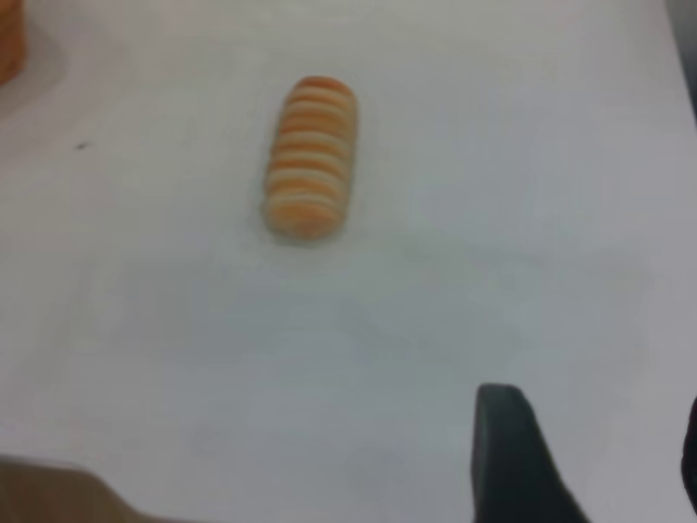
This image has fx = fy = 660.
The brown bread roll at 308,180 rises 4 cm from the table.
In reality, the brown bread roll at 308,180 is 6 cm wide.
